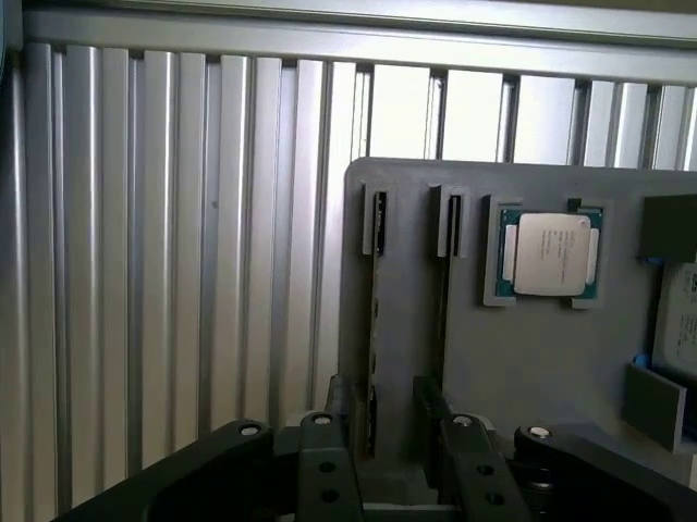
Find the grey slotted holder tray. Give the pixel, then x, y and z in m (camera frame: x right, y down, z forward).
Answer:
(414, 218), at (0.036, -0.026, 0.229)

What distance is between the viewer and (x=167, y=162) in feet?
0.75

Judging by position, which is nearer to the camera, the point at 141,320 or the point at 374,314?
the point at 374,314

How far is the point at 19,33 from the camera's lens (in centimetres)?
20.0

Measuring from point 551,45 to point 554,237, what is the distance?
0.11 m

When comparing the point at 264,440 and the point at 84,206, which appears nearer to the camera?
the point at 264,440

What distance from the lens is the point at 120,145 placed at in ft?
0.75

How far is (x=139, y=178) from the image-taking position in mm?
231

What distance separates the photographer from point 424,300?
0.23 metres

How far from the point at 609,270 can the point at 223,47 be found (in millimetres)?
240

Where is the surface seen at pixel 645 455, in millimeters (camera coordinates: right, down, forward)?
(172, 109, 244)

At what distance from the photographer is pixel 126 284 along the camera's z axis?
23.5 centimetres

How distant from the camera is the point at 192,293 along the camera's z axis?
23.6cm

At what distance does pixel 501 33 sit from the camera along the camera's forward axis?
232 mm

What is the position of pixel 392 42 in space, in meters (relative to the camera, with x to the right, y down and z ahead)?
(0.024, -0.119, 0.226)

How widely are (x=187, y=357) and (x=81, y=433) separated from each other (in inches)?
3.02

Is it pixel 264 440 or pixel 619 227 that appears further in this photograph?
pixel 619 227

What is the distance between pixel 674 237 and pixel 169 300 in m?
0.26
